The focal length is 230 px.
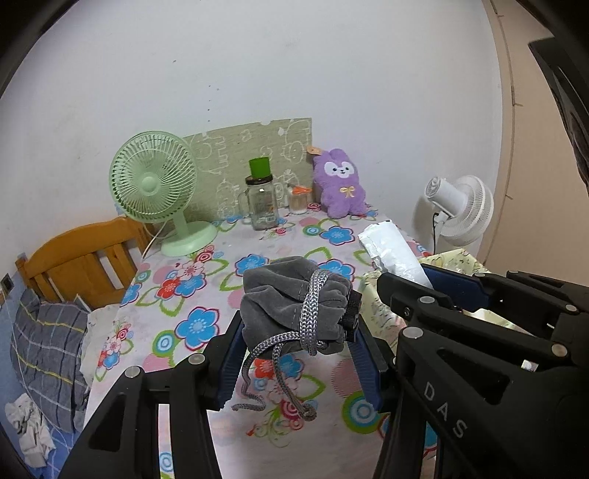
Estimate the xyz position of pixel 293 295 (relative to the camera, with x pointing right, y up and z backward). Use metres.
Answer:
(-0.002, -0.017, -0.103)

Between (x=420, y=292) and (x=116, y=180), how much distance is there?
21.71 inches

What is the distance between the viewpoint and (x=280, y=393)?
9.56 inches

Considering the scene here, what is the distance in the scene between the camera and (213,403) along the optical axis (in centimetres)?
6.0

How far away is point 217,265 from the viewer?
483 millimetres

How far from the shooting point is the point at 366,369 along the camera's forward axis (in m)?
0.07

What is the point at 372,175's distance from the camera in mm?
736

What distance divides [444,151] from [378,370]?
1.01m

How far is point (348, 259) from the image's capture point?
1.516 ft

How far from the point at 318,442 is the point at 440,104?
106.4 cm

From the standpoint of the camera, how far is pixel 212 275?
1.489 feet

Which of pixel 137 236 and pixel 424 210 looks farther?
pixel 424 210

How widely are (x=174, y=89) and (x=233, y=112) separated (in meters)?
0.20

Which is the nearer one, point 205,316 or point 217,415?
point 217,415

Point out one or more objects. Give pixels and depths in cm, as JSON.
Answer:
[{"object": "grey velvet drawstring pouch", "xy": [295, 306], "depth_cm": 9.9}, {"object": "floral tablecloth", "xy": [206, 280], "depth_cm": 44.1}]

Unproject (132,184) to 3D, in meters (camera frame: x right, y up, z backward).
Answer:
(-0.345, 0.153, -0.366)

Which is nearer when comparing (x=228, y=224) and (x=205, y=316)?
(x=205, y=316)

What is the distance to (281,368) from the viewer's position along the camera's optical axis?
0.27 metres
